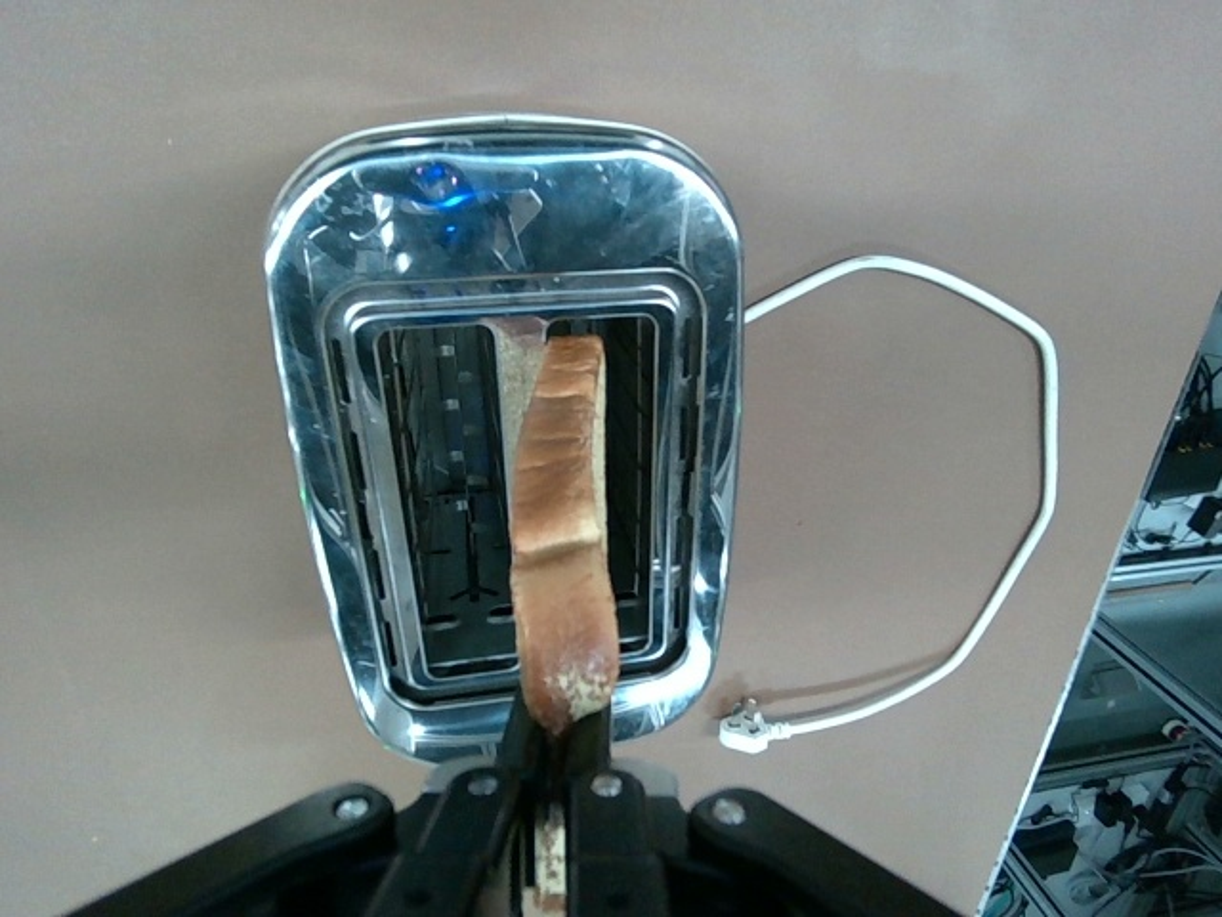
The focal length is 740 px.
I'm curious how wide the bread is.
19 millimetres
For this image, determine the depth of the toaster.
216 millimetres
